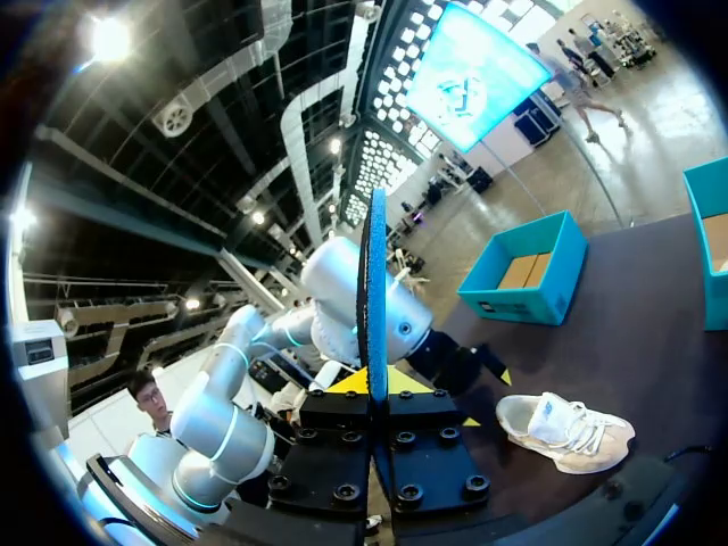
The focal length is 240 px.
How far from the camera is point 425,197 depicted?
279.39 inches

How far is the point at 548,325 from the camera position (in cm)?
50.8

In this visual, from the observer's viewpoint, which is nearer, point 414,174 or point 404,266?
point 404,266

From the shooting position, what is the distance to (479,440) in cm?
43.0

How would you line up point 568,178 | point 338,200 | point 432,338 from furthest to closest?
point 338,200
point 568,178
point 432,338

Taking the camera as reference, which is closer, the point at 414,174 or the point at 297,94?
the point at 297,94

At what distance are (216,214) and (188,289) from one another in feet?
7.518

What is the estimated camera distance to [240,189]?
5.182m

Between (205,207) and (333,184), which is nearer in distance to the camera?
(205,207)

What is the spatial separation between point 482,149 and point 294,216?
6.008 meters

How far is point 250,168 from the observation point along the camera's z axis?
4834 mm

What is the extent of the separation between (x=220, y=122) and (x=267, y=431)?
4.801 m

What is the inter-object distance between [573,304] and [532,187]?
142.30 inches

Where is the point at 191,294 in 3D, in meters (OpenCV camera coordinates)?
(-5.309, 0.399, 5.223)

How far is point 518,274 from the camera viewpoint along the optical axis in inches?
30.32

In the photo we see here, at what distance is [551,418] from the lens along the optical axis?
22.0cm

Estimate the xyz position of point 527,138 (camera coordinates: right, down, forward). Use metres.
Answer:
(3.327, -3.204, 3.959)

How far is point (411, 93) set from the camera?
1347mm

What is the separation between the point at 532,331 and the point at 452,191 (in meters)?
7.230

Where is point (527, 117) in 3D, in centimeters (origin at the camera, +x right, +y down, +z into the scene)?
(319.0, -351.6, 356.5)

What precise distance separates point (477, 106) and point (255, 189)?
5.880 metres

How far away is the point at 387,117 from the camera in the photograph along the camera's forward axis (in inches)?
245.46

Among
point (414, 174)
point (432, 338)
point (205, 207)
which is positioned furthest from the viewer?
point (414, 174)
